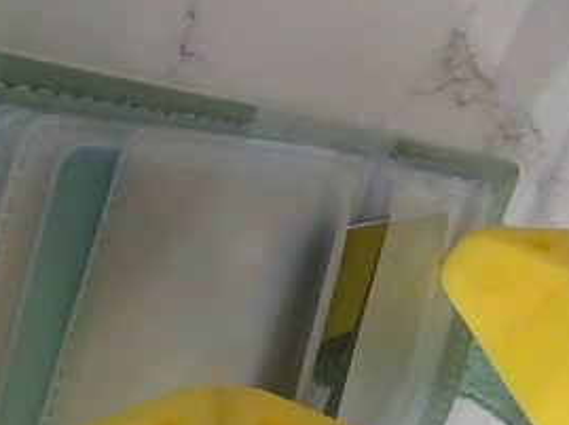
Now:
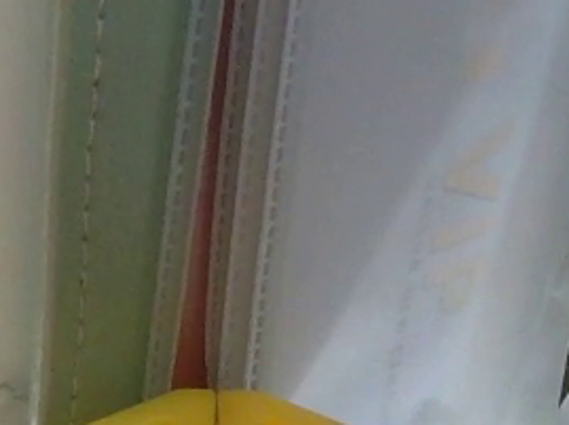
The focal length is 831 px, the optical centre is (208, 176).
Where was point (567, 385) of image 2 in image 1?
out of view
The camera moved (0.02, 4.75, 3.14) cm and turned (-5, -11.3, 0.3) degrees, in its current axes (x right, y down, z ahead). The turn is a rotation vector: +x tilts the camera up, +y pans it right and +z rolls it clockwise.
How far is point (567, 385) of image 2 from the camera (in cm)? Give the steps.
In image 1: out of view, so can't triangulate
Depth by eye ≈ 13.1 cm
